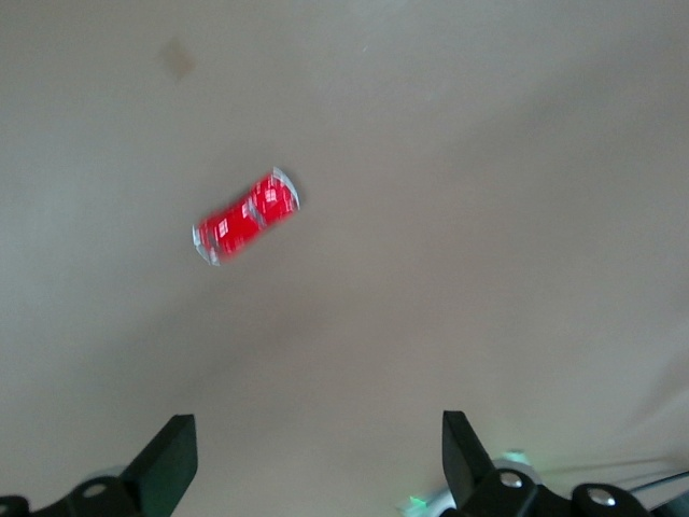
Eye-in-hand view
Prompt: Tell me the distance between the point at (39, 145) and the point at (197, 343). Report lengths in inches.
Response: 9.9in

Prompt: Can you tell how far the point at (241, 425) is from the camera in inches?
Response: About 20.8in from the camera.

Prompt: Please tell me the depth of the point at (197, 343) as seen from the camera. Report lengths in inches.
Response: Depth: 19.0in.

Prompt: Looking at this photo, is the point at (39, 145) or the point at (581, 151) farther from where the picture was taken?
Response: The point at (581, 151) is more distant.

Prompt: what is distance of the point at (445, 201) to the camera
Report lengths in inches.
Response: The depth is 18.1in.

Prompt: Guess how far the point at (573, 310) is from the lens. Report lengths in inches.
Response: Maybe 20.8in.

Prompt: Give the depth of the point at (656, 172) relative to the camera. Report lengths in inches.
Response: Around 18.8in.

